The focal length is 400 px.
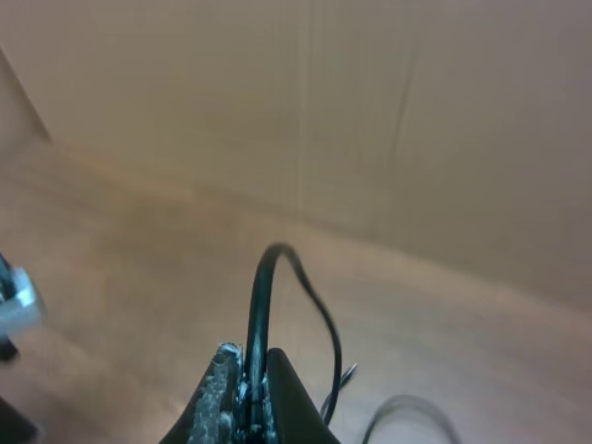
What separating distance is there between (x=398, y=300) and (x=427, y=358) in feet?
0.31

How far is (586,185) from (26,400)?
795mm

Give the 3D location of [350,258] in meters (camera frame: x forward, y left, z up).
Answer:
(0.697, -0.092, -0.062)

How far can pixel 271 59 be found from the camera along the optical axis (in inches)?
21.52

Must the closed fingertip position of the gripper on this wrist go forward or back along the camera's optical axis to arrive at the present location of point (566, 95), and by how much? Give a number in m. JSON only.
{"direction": "forward", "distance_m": 0.344}

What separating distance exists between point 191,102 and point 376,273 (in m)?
0.42

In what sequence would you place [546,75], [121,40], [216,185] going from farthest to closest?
[216,185] → [121,40] → [546,75]

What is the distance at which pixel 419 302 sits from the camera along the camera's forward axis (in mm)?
638

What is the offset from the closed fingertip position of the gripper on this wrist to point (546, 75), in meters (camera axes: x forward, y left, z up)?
(0.338, -0.266, 0.185)

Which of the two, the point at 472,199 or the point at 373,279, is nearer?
the point at 472,199

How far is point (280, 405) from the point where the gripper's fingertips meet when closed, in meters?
0.03

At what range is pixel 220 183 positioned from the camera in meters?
0.79

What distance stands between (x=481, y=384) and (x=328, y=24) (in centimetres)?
50.7

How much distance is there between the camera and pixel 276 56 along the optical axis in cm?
54.0

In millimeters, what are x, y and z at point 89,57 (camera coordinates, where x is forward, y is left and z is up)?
(689, 373, 298)

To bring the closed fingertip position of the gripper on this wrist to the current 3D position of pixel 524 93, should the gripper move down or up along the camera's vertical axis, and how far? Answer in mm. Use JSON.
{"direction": "up", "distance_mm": 174}

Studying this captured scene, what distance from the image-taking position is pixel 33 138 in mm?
963

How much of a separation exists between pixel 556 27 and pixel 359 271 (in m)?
0.41

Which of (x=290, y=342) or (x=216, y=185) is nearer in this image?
(x=290, y=342)

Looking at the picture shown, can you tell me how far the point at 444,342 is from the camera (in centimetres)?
59.7

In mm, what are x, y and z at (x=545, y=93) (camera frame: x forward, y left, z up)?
(444, -263, 137)

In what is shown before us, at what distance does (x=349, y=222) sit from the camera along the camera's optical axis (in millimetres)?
711

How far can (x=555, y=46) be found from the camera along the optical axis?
411mm

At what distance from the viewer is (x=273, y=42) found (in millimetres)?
528

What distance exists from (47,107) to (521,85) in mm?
917

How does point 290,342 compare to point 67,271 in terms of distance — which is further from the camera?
point 67,271

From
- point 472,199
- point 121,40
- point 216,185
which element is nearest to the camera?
point 472,199
